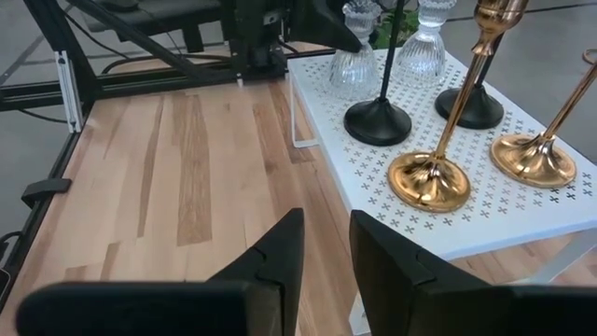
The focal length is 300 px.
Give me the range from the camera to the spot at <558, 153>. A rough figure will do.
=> 0.27 meters
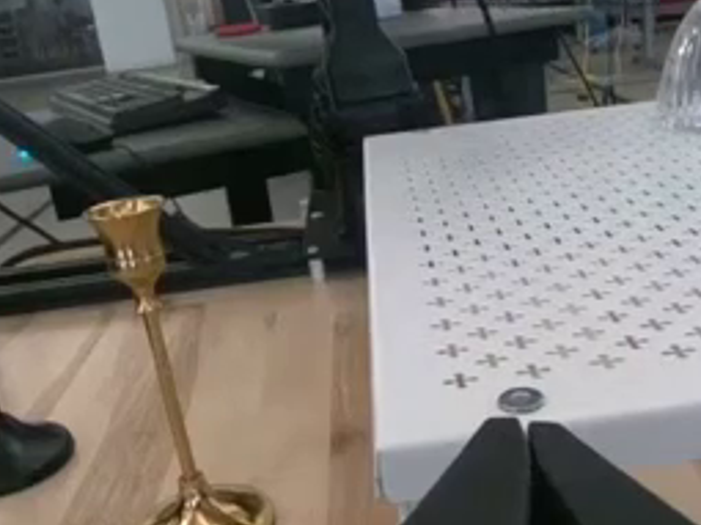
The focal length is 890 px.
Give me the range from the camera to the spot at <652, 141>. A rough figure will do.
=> 0.37 meters
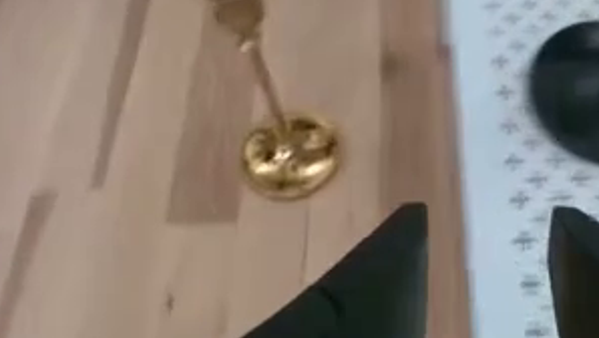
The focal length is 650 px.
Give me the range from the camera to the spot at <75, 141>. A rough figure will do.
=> 0.48 meters
